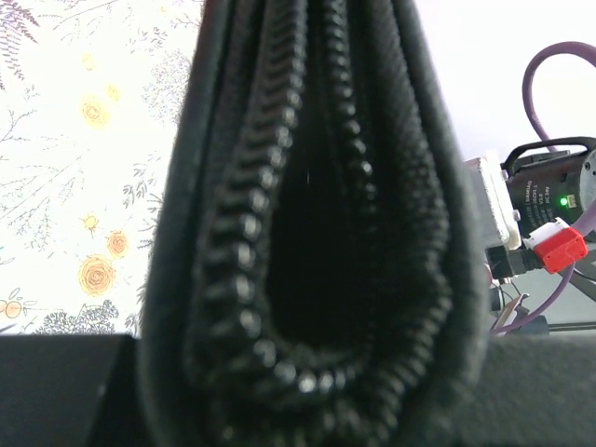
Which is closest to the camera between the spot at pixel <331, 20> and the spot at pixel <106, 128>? the spot at pixel <331, 20>
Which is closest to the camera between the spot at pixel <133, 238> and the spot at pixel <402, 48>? the spot at pixel <402, 48>
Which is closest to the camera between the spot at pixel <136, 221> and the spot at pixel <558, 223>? the spot at pixel <558, 223>
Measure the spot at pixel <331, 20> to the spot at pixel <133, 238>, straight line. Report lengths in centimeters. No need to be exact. 38 cm
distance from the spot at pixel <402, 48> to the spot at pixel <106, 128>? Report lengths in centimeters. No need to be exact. 40 cm
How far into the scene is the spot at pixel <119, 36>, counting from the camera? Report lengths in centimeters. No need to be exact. 43 cm
